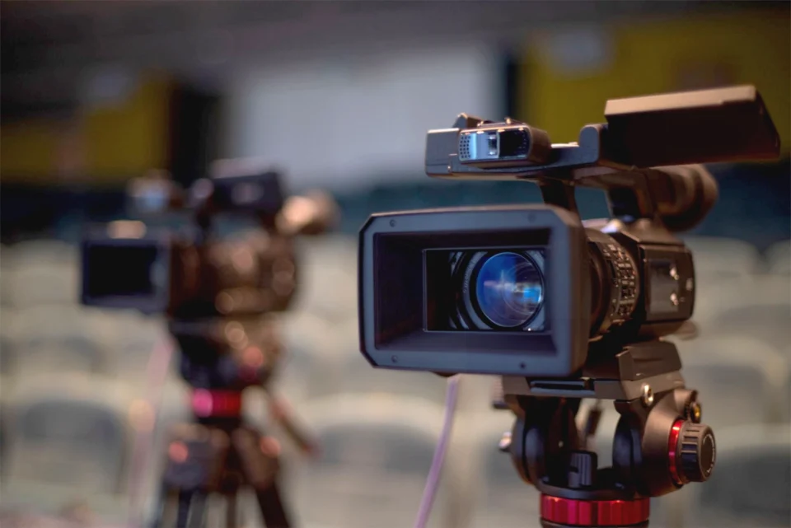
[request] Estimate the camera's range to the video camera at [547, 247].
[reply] The camera is 70.5 centimetres from the video camera at [547, 247].
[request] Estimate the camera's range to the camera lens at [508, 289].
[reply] The camera is 75.8 centimetres from the camera lens at [508, 289].
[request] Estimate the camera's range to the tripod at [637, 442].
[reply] The camera is 78.1 centimetres from the tripod at [637, 442].
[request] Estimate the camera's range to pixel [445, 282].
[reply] The camera is 78.4 centimetres from pixel [445, 282].
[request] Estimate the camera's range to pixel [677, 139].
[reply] The camera is 74.3 centimetres from pixel [677, 139].
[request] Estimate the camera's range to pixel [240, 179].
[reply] The camera is 112.1 centimetres from pixel [240, 179].
